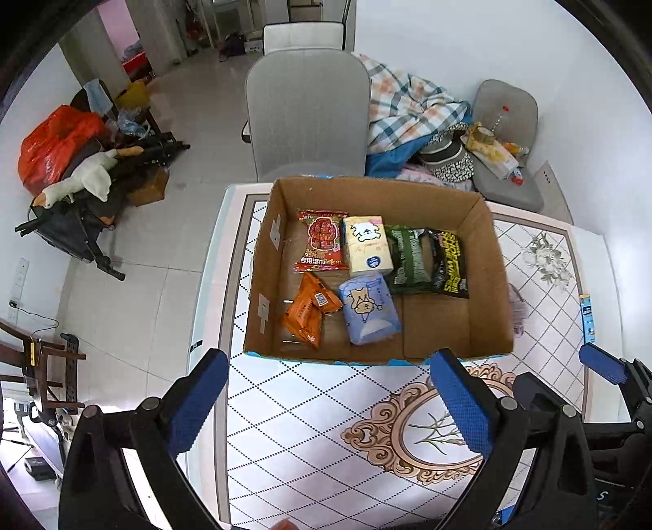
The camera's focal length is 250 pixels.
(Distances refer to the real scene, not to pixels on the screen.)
**How far does point [139, 231] sit from point [421, 292]?**
About 171.7 cm

**is point [159, 329] closer than 160 cm to the camera
(Y/N)**
Y

**Which is closer: point [139, 231], point [271, 266]?**
Point [271, 266]

